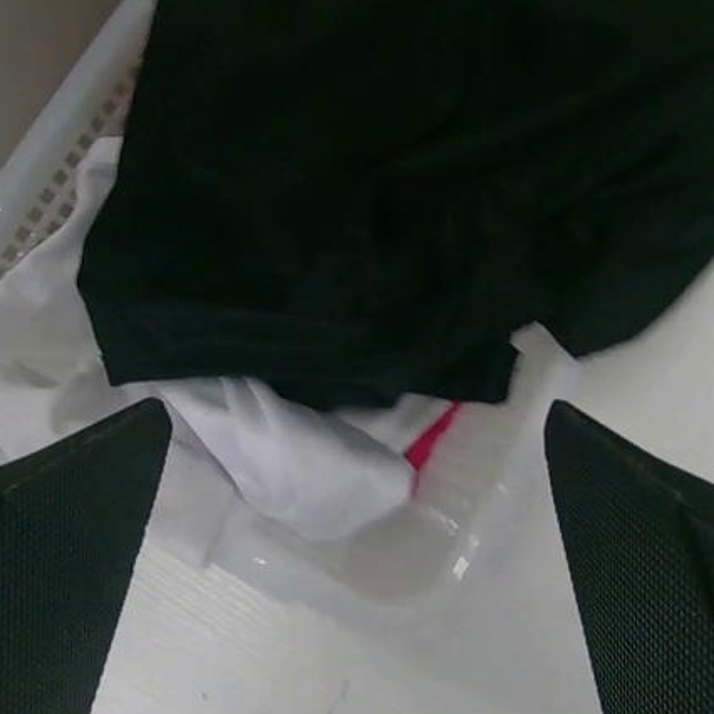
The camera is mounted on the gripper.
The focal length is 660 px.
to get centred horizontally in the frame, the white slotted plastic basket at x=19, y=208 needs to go right.
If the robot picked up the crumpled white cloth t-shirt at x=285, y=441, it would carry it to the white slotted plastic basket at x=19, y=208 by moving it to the left in the frame.
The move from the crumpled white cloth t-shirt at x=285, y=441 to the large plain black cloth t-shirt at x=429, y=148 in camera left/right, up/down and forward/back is 6 cm right, 13 cm up and 3 cm forward.
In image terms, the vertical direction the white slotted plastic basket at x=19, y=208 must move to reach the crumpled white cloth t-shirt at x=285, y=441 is down.
